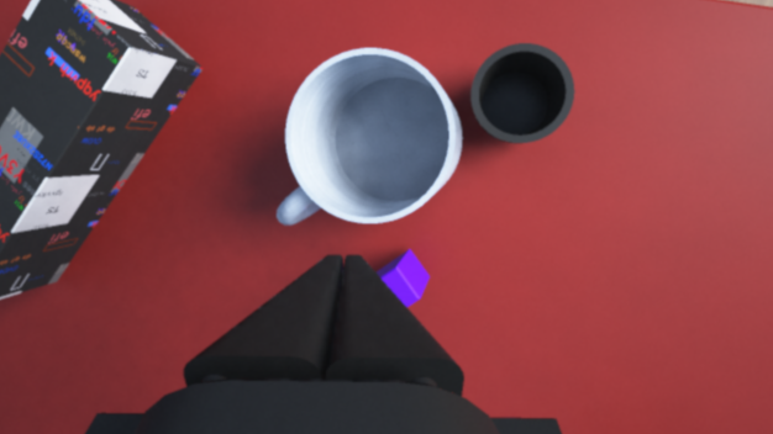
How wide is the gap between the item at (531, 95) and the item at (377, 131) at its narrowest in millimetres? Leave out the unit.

8

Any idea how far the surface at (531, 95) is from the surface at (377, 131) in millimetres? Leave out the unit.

84

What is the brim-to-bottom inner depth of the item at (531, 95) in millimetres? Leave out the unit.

48

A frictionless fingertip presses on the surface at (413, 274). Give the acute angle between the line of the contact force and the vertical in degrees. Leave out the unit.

90

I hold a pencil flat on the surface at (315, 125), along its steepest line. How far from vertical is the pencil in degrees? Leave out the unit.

0

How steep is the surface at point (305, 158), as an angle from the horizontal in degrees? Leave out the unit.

90

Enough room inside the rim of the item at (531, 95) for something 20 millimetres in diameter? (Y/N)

Y

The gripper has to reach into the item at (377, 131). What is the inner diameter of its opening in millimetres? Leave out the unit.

70

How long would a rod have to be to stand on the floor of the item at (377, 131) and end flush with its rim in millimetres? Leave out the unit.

63

